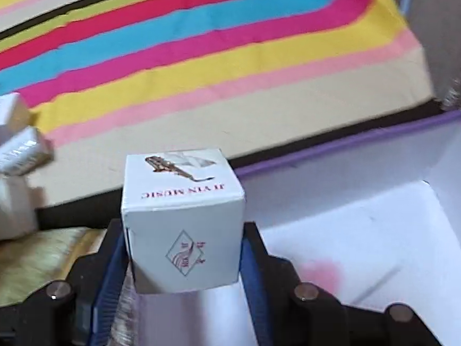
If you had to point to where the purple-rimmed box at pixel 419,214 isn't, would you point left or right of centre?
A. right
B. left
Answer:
B.
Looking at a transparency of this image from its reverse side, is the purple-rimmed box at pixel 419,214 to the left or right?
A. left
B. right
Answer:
A.
